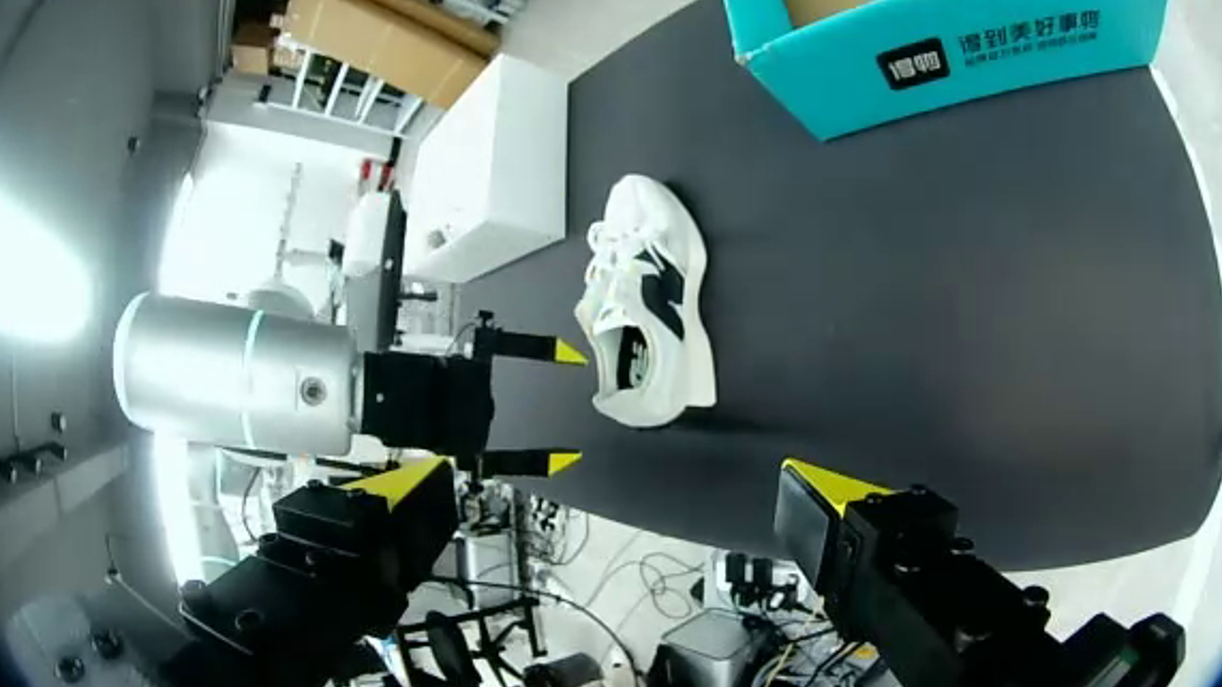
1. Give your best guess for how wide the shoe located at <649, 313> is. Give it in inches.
5.1in
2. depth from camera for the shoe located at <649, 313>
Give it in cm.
43.6cm
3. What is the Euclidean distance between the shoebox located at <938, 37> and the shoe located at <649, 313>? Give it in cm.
35.5cm
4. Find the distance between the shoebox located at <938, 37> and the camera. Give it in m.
0.221m
